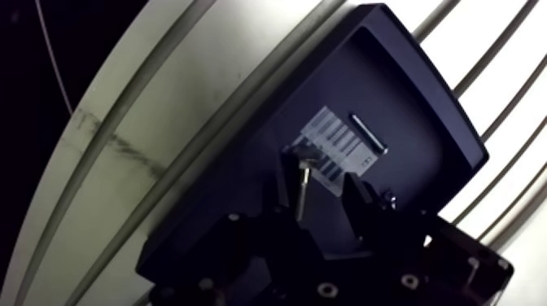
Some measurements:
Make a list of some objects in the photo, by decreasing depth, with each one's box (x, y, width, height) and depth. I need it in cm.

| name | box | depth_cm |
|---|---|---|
| silver metal screw | [291, 146, 31, 75] | 17.8 |
| silver metal screw | [350, 114, 38, 41] | 17.5 |
| dark blue plastic tray | [138, 5, 350, 277] | 16.0 |

